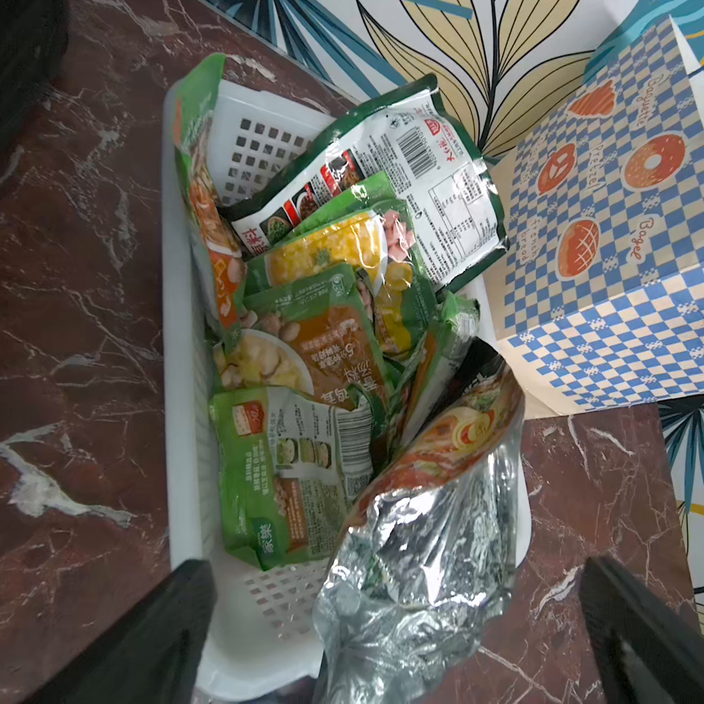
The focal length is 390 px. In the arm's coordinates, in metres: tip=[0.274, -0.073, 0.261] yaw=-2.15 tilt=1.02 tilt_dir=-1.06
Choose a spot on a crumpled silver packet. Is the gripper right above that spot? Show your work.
Crumpled silver packet: pixel (419, 560)
Going straight down, the gripper lands at: (185, 539)
Gap right in the picture ≈ 0.048 m
Gap up in the picture ≈ -0.002 m
Picture right, in the arm's axes = (cos(yaw), sin(yaw)) = (cos(-2.15), sin(-2.15)) = (-0.547, -0.837)
Picture up, in the arm's axes = (-sin(yaw), cos(yaw)) = (0.837, -0.547)
Move = gap right · picture right + gap up · picture up = 0.048 · (-0.547, -0.837) + (-0.002) · (0.837, -0.547) = (-0.028, -0.039) m
New position = tip + move = (0.274, -0.073) + (-0.028, -0.039) = (0.246, -0.112) m
Length of the move = √((-0.028)² + (-0.039)²) = 0.048 m
Lined up (within 0.02 m)? 0.048 ≥ 0.02, so no
